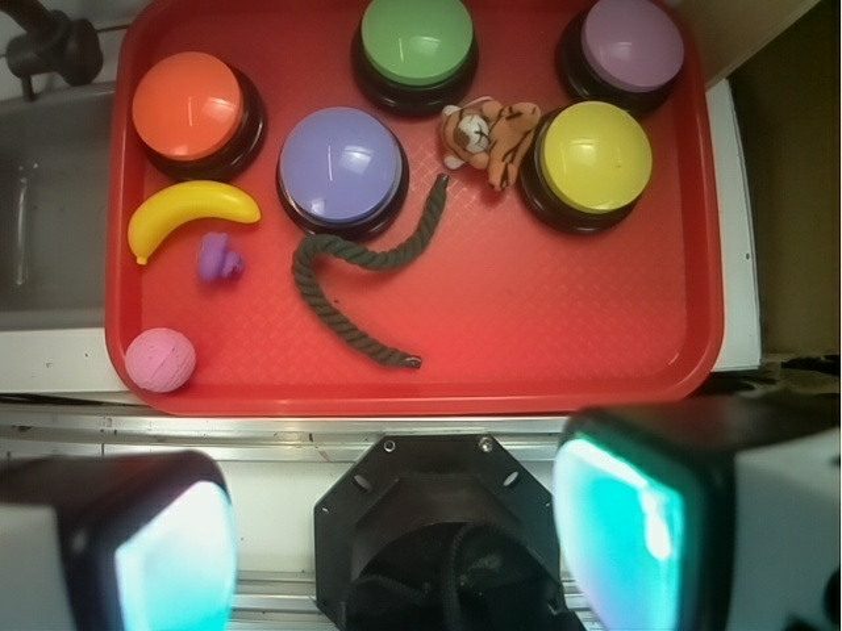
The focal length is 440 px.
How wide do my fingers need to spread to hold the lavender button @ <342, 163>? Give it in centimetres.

Approx. 7.6cm

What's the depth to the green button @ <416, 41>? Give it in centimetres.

Approx. 26.7cm

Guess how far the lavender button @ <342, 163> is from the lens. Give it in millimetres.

Approx. 259mm

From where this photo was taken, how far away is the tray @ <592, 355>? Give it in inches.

Approx. 11.6in

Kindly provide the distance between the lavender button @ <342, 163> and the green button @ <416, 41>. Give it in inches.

Approx. 3.7in

